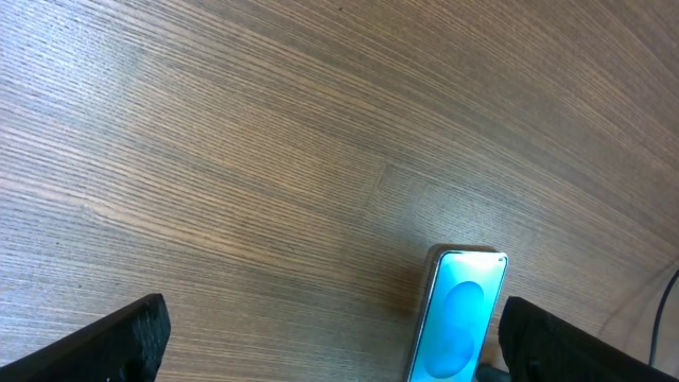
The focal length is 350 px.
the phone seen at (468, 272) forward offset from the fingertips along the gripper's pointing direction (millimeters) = 159
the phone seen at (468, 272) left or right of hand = right
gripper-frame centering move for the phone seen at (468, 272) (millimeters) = right: 108 / down: 115
